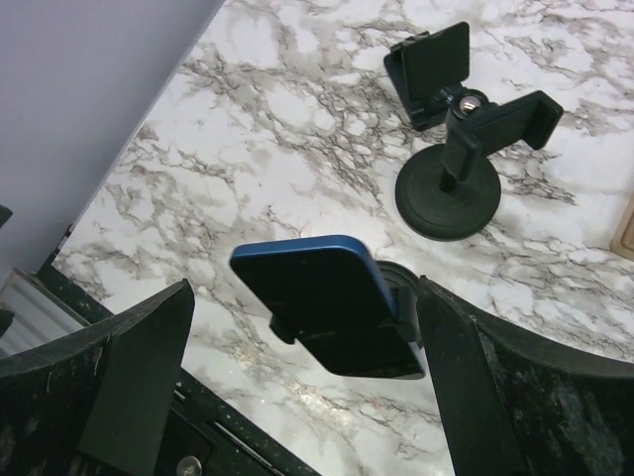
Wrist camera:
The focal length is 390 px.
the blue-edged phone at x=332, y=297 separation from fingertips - 1.9 inches
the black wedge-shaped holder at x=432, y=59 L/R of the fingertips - right
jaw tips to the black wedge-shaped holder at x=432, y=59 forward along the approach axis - 12.3 inches
